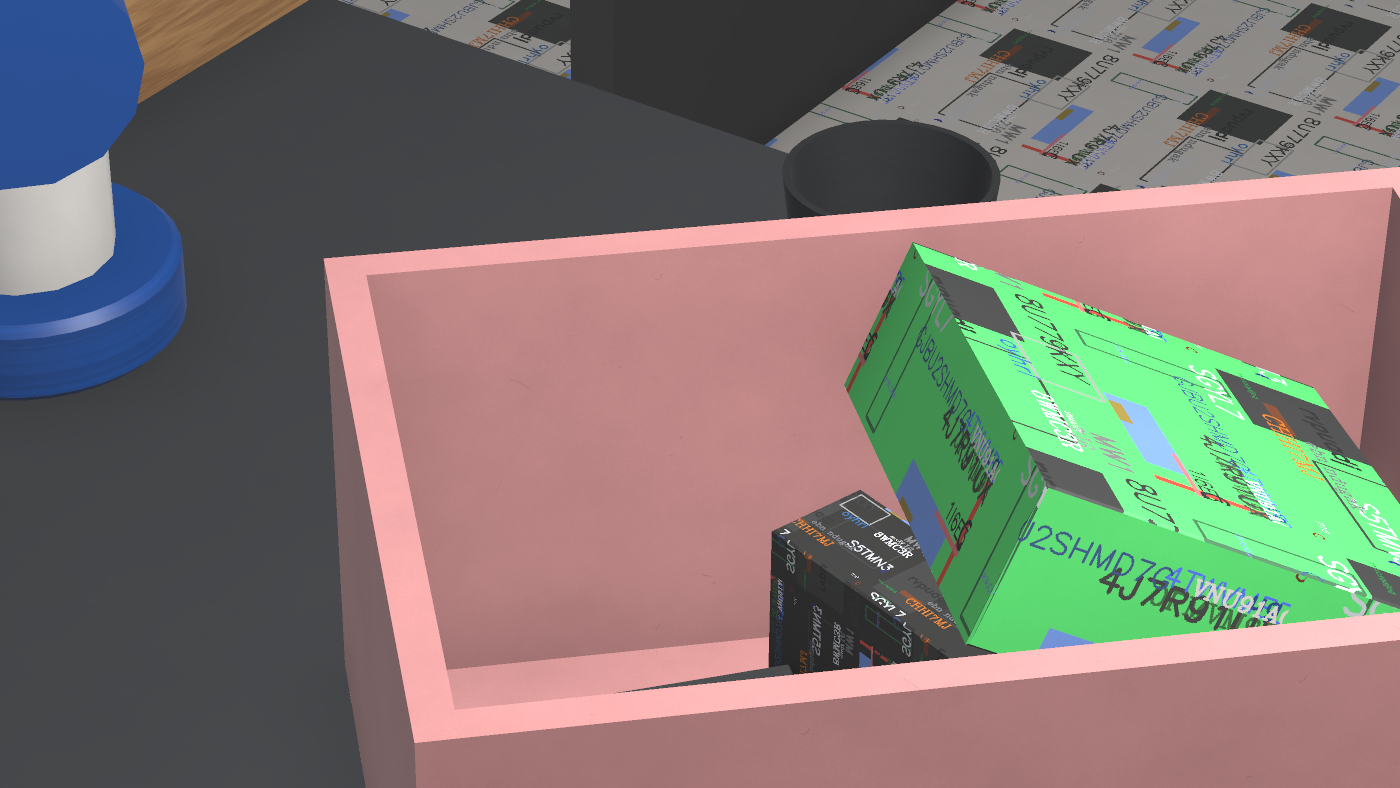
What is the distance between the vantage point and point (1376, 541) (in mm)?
1209

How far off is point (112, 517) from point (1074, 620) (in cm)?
44.8

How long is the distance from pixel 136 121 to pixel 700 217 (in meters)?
0.261

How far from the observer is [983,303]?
1264 millimetres

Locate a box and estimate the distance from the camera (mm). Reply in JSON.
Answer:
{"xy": [1109, 471], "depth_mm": 1159}

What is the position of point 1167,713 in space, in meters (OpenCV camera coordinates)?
(0.135, 0.092, 1.104)

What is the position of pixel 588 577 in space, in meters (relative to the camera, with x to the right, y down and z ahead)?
(-0.039, 0.065, 1.350)

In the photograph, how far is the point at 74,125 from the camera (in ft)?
4.774

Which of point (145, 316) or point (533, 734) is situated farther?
point (145, 316)

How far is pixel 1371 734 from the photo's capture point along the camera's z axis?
112.3cm

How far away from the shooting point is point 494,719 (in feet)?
3.511

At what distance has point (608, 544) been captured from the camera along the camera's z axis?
1.344 meters

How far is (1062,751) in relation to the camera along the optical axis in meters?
1.105

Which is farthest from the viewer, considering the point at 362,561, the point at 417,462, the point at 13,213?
the point at 13,213

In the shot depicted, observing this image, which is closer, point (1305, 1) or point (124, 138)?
point (124, 138)

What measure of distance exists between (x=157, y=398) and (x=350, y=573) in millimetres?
251

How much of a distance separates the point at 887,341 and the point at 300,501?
27.7 centimetres

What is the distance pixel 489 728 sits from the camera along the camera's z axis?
1067 millimetres
